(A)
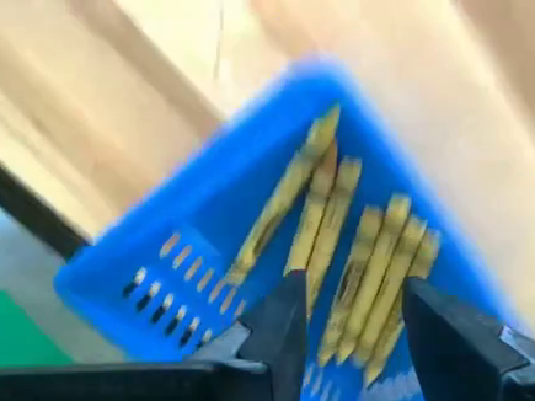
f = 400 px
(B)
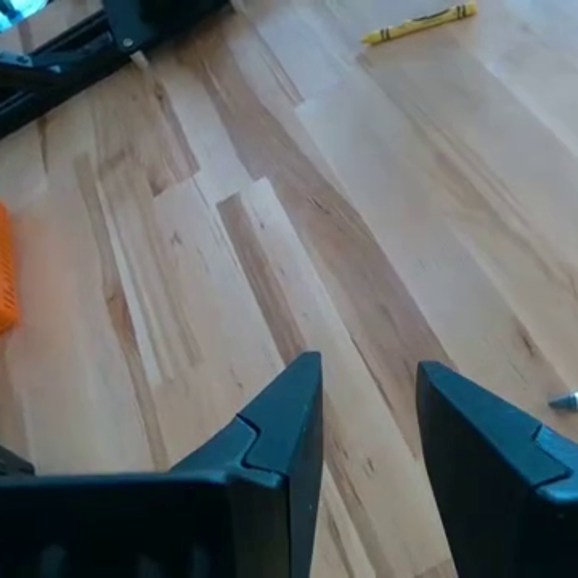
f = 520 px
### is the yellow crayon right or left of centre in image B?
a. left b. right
b

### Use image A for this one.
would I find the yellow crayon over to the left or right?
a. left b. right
b

